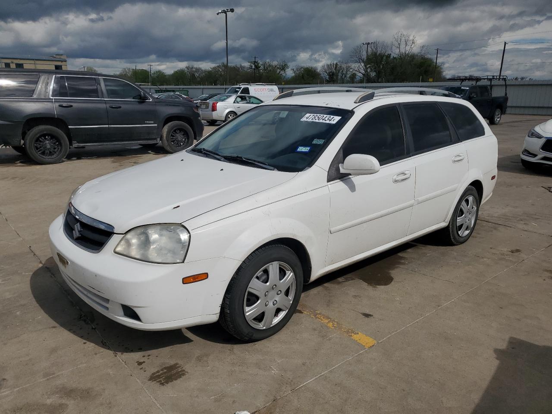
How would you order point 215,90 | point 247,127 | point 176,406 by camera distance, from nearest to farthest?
point 176,406
point 247,127
point 215,90

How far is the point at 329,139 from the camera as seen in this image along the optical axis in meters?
3.59

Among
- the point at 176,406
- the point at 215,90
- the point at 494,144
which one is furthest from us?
the point at 215,90

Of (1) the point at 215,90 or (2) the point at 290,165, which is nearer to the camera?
(2) the point at 290,165

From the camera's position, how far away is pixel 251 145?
3.99 metres

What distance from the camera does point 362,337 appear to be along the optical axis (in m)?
3.24

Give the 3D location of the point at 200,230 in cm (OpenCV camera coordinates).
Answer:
(-45, 14, 274)

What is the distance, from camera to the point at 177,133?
1131 cm

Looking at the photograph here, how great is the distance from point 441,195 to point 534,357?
71.8 inches

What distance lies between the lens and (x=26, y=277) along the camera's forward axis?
4176 millimetres

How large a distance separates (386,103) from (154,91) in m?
53.1

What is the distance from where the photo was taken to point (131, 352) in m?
3.06

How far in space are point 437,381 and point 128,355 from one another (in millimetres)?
1977

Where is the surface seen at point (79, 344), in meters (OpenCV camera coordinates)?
(-1.35, 0.95, 3.14)

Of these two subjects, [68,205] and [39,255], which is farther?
[39,255]

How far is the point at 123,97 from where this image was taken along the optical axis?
10.4m

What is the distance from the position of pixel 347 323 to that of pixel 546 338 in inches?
55.6

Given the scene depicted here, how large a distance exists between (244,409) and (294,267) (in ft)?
3.38

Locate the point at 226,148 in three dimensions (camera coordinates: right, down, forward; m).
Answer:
(-0.45, -0.52, 4.12)

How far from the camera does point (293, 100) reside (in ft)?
14.5

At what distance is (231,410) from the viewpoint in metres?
2.52

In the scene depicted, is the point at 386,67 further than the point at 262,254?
Yes

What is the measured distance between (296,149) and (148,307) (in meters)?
1.68
